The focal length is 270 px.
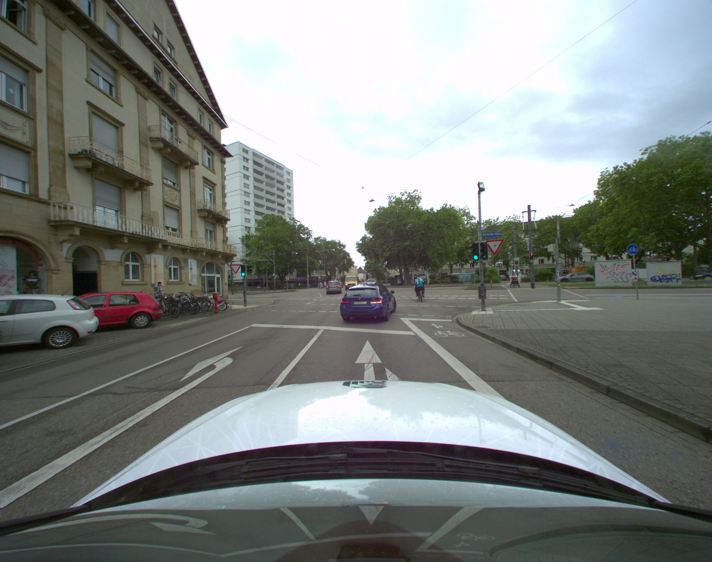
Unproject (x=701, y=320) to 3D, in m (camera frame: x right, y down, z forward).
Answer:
(8.66, 1.03, 6.78)

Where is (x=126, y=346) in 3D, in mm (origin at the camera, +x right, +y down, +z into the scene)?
(-6873, 1940, 7821)

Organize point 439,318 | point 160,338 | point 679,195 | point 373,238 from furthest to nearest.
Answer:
point 373,238
point 679,195
point 439,318
point 160,338

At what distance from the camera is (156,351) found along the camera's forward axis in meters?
6.86

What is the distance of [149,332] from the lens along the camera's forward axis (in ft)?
32.6

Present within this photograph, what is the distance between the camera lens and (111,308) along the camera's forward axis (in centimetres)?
989

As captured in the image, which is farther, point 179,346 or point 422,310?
point 422,310

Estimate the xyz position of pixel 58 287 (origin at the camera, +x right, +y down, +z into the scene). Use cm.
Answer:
(-1431, 40, 1260)

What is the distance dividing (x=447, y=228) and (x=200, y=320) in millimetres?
50286

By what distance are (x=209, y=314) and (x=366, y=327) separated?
1021cm

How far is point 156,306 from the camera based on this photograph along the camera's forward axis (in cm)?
1088

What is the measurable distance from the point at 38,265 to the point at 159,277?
6821 millimetres

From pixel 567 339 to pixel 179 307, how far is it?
15526 mm

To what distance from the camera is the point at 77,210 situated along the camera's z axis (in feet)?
42.1

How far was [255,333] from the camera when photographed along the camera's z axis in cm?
864

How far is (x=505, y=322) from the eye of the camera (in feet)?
27.0

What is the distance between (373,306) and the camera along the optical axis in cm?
955

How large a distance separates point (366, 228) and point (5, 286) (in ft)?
166

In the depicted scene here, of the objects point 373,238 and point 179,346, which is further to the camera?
point 373,238

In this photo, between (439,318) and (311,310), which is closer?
(439,318)

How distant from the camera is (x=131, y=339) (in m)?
8.87

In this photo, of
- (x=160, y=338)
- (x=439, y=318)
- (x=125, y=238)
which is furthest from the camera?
(x=125, y=238)

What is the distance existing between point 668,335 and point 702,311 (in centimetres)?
490
